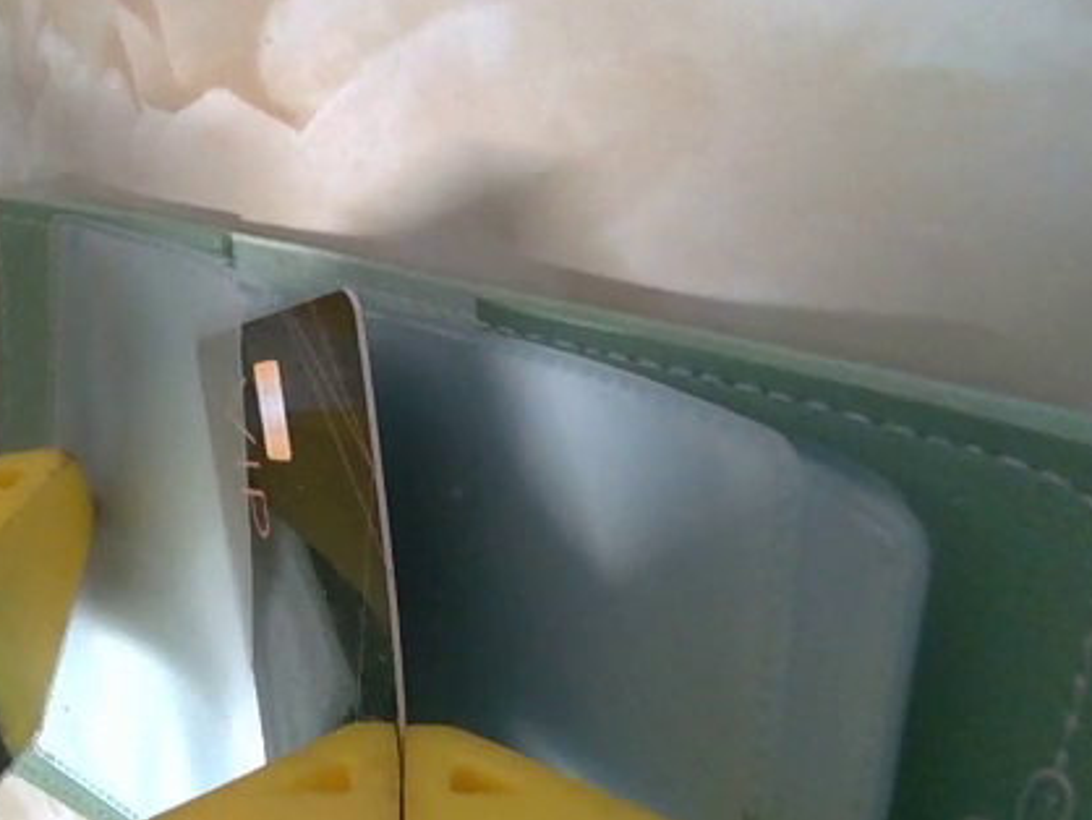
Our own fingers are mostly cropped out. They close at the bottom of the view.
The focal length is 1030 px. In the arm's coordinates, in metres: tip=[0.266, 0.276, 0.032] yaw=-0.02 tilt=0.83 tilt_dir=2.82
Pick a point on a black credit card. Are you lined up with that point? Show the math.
Black credit card: at (322, 513)
Spot straight below the gripper: (520, 715)
Error right in the picture ≈ -0.019 m
Error up in the picture ≈ 0.019 m
Picture right, in the arm's axes = (cos(yaw), sin(yaw)) = (cos(-0.02), sin(-0.02)) = (1.000, -0.020)
Picture up, in the arm's axes = (-sin(yaw), cos(yaw)) = (0.020, 1.000)
Move = error right * picture right + error up * picture up = -0.019 * (1.000, -0.020) + 0.019 * (0.020, 1.000) = (-0.019, 0.019) m
Goal = tip + move = (0.266, 0.276) + (-0.019, 0.019) = (0.247, 0.295) m
Distance to move = sqrt((-0.019)^2 + 0.019^2) = 0.027 m
Lined up (within 0.02 m)? 0.027 >= 0.02, so no
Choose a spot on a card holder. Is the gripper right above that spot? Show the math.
Card holder: at (975, 617)
Spot straight below the gripper: (520, 715)
Error right in the picture ≈ 0.040 m
Error up in the picture ≈ 0.022 m
Picture right, in the arm's axes = (cos(yaw), sin(yaw)) = (cos(-0.02), sin(-0.02)) = (1.000, -0.020)
Picture up, in the arm's axes = (-sin(yaw), cos(yaw)) = (0.020, 1.000)
Move = error right * picture right + error up * picture up = 0.040 * (1.000, -0.020) + 0.022 * (0.020, 1.000) = (0.040, 0.021) m
Goal = tip + move = (0.266, 0.276) + (0.040, 0.021) = (0.306, 0.297) m
Distance to move = sqrt(0.040^2 + 0.021^2) = 0.045 m
Lined up (within 0.02 m)? 0.045 >= 0.02, so no
